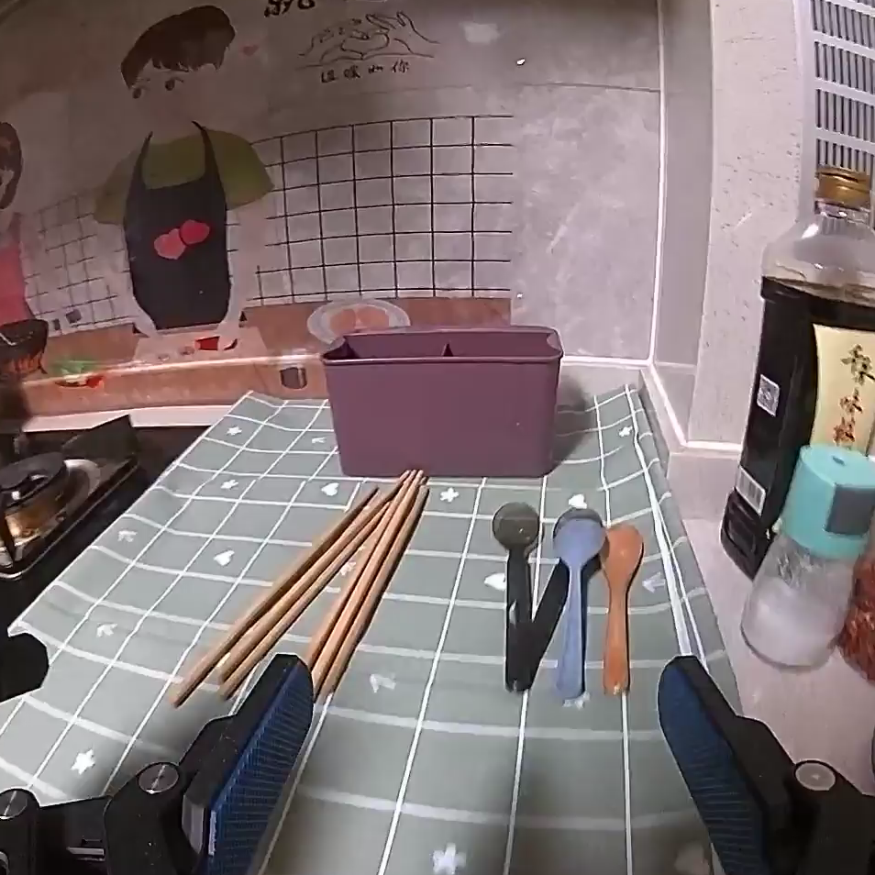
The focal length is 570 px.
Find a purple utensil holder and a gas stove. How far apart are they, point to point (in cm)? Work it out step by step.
Purple utensil holder: at (439, 400), depth ≈ 43.2 cm
Gas stove: at (47, 487), depth ≈ 40.7 cm
Difference across the image ≈ 37.5 cm
Depth difference = 43.2 − 40.7 = 2.5 cm
Straight-line distance = √(difference across the image² + depth difference²) = √(37.5² + 2.5²) = 37.6 cm
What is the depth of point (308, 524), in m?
0.41
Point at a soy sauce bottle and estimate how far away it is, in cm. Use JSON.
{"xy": [832, 284], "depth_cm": 24.0}
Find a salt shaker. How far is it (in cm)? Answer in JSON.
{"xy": [801, 586], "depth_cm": 26.1}
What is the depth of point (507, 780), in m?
0.23
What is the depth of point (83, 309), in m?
0.60
